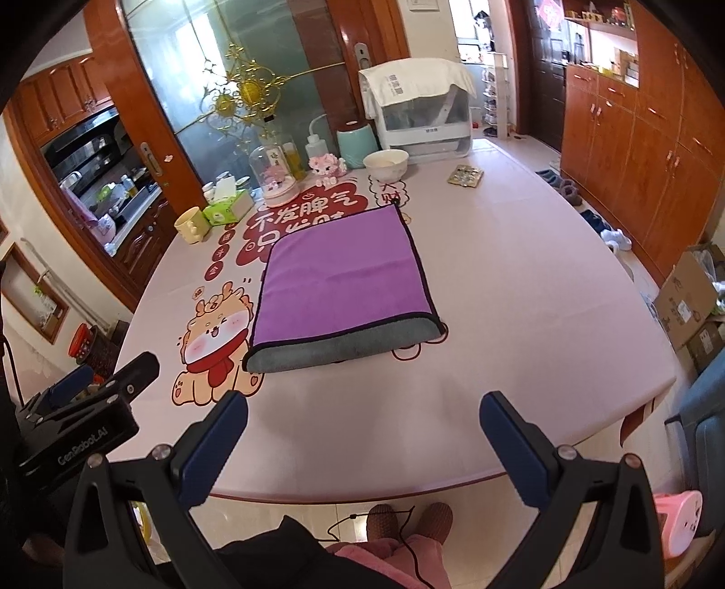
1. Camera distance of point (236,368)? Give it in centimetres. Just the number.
41.4
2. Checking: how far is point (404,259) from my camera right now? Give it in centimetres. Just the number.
46.7
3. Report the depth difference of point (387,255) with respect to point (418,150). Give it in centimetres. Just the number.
-17.3
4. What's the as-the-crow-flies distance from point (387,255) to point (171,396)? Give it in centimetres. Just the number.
48.2
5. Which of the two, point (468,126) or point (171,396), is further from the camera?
point (468,126)
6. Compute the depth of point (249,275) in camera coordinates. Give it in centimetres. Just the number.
54.9
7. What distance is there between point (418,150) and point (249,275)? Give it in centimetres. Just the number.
54.4
